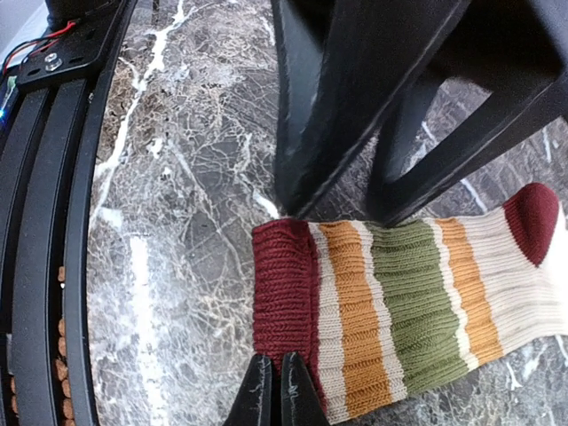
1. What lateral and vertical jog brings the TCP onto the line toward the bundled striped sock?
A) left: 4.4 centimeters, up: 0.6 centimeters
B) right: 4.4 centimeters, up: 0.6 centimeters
B) right: 4.4 centimeters, up: 0.6 centimeters
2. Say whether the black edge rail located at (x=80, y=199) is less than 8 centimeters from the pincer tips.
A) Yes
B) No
B) No
